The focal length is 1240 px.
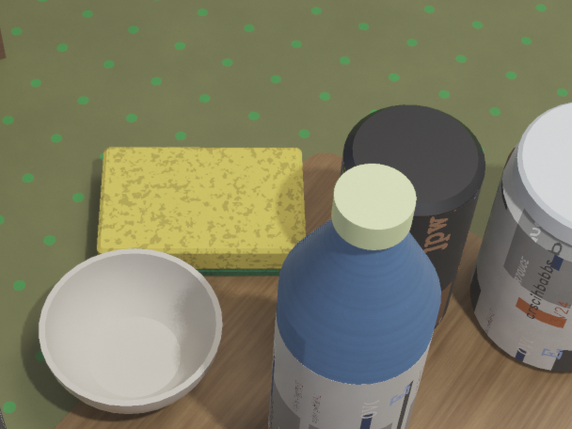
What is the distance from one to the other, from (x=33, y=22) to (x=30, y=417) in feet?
0.910

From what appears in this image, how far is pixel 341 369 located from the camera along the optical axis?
0.492 metres

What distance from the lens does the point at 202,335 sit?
63.3 cm

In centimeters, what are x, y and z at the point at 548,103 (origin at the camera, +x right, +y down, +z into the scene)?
(16.0, -6.8, 76.0)

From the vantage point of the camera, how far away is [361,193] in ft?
1.488

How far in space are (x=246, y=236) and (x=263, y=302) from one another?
0.121 feet

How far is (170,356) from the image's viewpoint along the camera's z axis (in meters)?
0.638

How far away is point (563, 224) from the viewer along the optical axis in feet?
1.824

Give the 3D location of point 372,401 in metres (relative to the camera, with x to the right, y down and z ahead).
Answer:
(0.036, 0.077, 0.513)

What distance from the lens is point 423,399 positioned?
2.083 feet

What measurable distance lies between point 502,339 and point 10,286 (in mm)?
262

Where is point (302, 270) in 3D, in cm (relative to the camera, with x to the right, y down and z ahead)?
(0.6, 2.2, 48.6)

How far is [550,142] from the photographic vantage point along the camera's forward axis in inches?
22.88

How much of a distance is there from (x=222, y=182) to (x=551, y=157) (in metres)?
0.189

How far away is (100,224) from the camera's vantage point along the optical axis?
2.170ft

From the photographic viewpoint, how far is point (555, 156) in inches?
22.69
